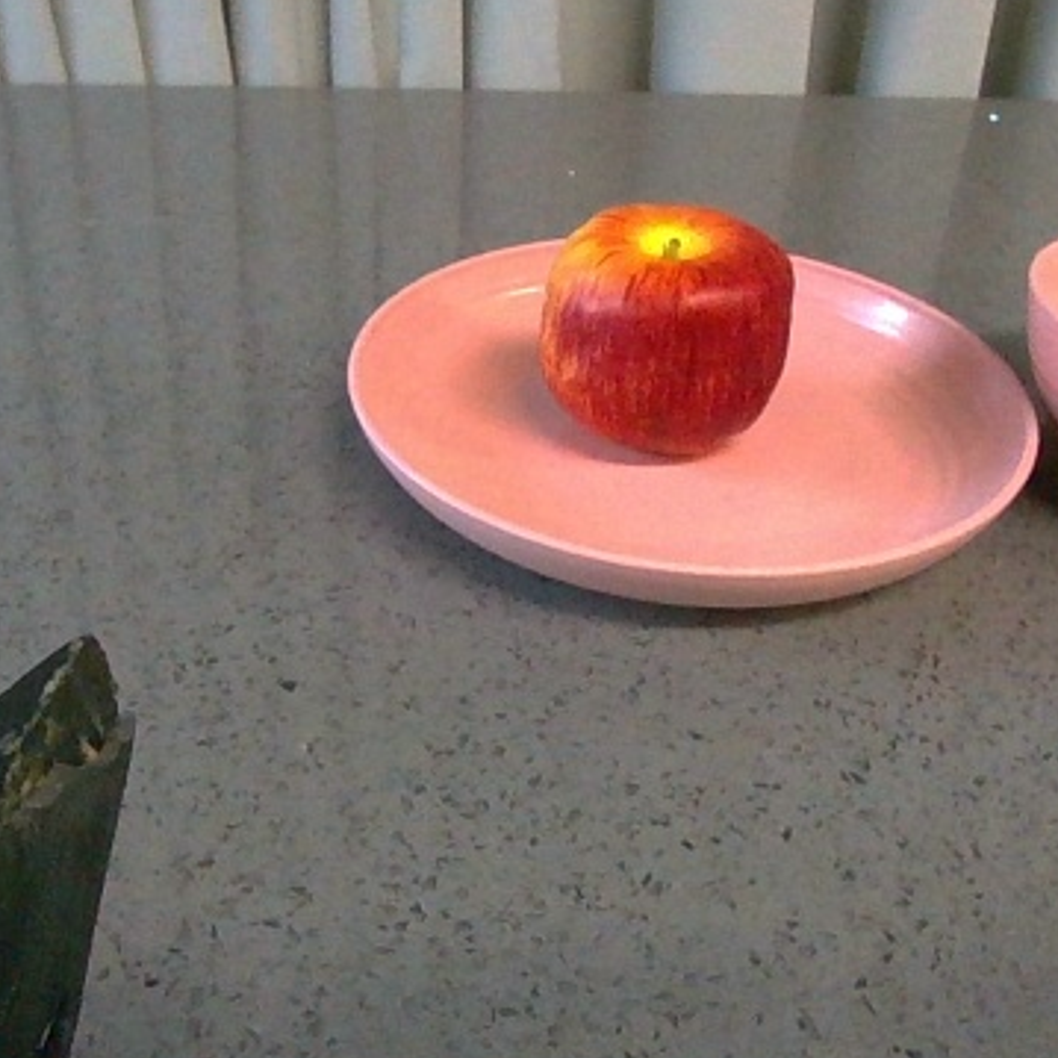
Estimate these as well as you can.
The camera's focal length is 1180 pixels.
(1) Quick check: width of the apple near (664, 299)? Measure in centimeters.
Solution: 6.7 centimeters.
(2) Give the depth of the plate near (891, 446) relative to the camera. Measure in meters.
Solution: 0.351 meters.
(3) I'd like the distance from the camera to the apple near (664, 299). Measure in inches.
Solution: 12.1 inches.
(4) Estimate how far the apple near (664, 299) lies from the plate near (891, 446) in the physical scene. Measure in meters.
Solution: 0.095 meters.
